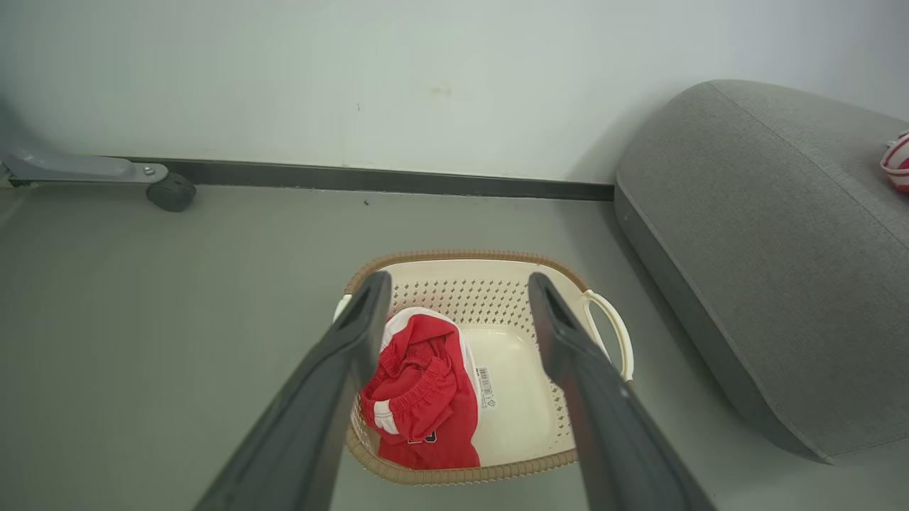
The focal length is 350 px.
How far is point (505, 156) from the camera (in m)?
0.670
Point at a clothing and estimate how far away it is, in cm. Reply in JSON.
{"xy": [417, 396], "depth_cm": 35.8}
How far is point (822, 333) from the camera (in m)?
0.367
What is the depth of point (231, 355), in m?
0.434
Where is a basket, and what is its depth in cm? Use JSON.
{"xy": [462, 282], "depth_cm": 45.7}
